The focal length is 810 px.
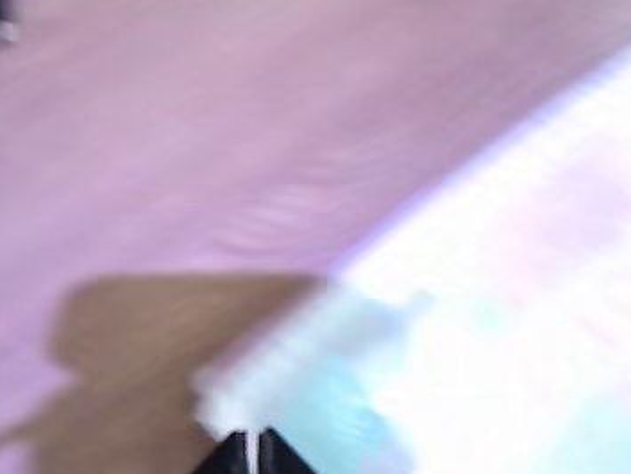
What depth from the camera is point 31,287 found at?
0.770 ft

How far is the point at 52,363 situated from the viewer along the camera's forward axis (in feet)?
0.736

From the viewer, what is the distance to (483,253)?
237mm

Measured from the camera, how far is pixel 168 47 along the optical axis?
0.271m

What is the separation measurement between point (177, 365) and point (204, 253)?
0.035 metres

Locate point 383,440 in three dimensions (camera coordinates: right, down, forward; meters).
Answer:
(0.018, 0.054, 0.214)

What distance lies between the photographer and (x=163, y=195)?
0.247 m

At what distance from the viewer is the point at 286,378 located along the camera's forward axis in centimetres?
22.2

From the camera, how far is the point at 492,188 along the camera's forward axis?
24.5cm

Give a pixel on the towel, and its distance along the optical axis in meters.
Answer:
(569, 306), 0.230 meters

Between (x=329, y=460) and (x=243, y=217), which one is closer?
(x=329, y=460)

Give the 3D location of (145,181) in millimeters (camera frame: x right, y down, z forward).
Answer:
(-53, -17, 249)

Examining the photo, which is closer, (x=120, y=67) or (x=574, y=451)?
(x=574, y=451)

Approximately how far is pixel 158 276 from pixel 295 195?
48mm

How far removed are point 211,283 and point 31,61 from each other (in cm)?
10.5

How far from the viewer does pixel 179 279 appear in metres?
0.235
